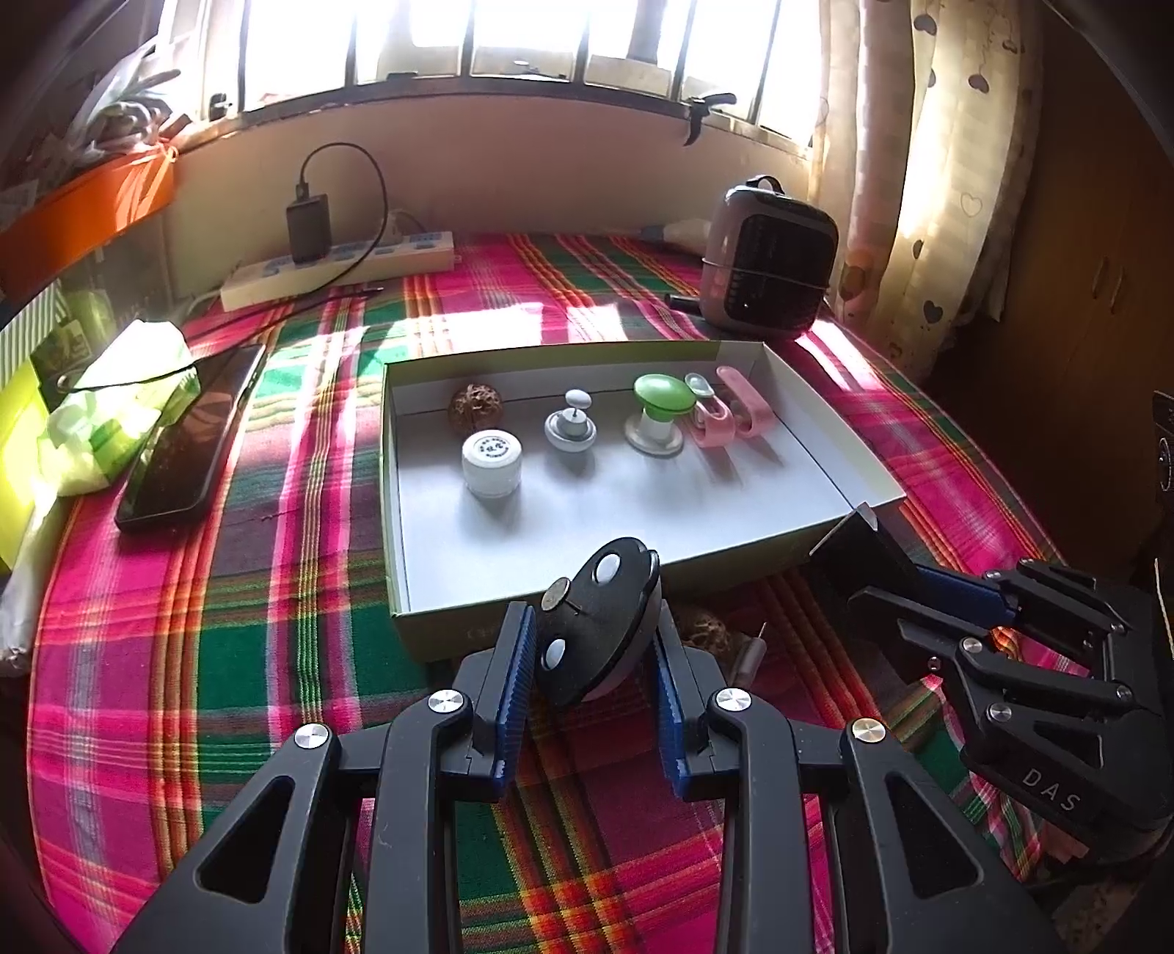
**From the camera's spot, on which side of the brown ball seen at <475, 402> should I tell someone to look for the green-topped stopper seen at <660, 410>, left or right?**
Right.

**A caption banner slides in from one edge of the photo. From which edge, top or bottom, must it come to cover the black-and-grey round mouse seen at <599, 630> before the green-topped stopper seen at <660, 410>?**
Bottom.

**If pixels are streamed from the bottom row upward, does the black-and-grey round mouse seen at <599, 630> arrive before the green-topped stopper seen at <660, 410>?**
Yes.

